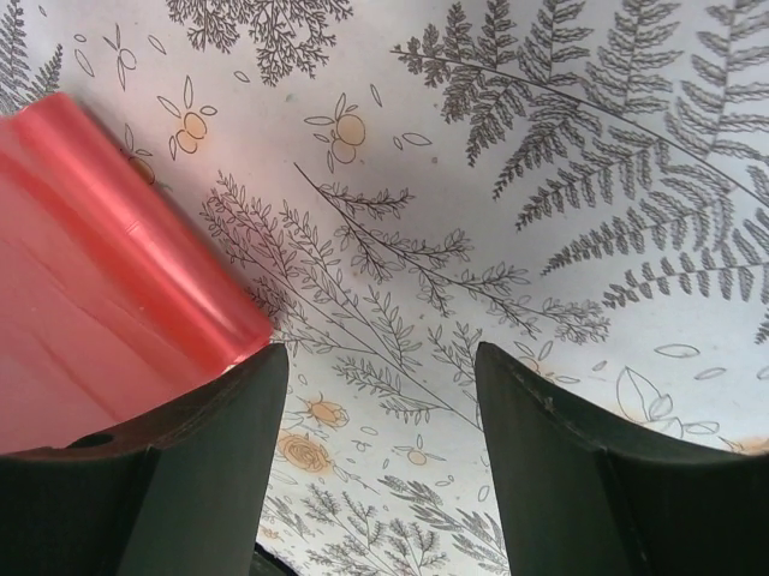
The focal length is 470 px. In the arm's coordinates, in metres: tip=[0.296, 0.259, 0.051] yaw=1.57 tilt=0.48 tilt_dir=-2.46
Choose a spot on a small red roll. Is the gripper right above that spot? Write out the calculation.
Small red roll: at (124, 315)
Going straight down, the gripper lands at: (411, 301)
Gap right in the image ≈ -0.104 m
Gap up in the image ≈ -0.005 m
Image right, in the arm's axes = (cos(yaw), sin(yaw)) = (cos(1.57), sin(1.57)) = (0.001, 1.000)
Image up, in the arm's axes = (-sin(yaw), cos(yaw)) = (-1.000, 0.001)
Move = gap right × image right + gap up × image up = -0.104 × (0.001, 1.000) + (-0.005) × (-1.000, 0.001) = (0.005, -0.104) m
Target = tip + move = (0.296, 0.259) + (0.005, -0.104) = (0.301, 0.155) m
Length of the move = √(0.005² + (-0.104)²) = 0.104 m
Lined up (within 0.02 m)? 0.104 ≥ 0.02, so no
